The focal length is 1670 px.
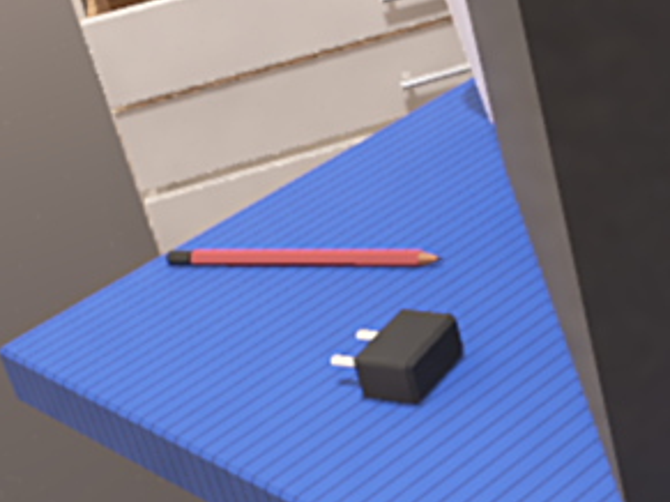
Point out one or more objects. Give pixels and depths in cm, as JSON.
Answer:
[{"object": "pencil", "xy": [300, 259], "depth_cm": 77.7}, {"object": "charger", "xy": [406, 355], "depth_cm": 64.8}]

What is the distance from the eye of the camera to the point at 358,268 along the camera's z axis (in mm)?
766

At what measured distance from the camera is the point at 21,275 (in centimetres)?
242.4

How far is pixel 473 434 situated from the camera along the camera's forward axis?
0.626 m

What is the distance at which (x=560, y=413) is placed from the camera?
24.52 inches

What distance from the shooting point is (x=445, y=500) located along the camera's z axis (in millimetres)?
595

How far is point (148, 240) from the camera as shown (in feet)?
7.941
